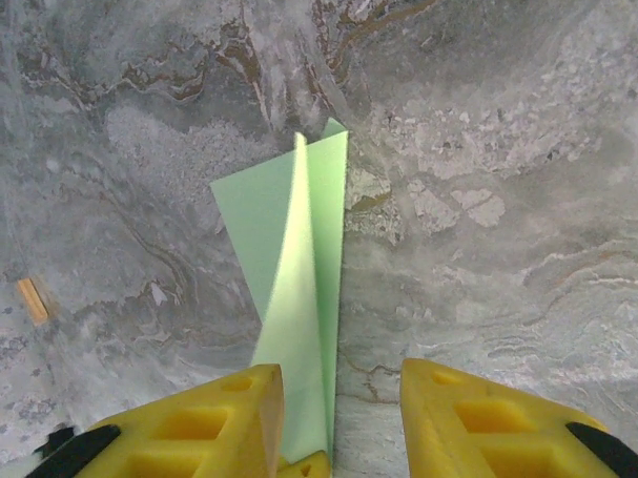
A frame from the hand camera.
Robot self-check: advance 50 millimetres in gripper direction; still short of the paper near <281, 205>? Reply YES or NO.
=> YES
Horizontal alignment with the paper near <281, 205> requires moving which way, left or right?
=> Left
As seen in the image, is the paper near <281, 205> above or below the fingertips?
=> Above
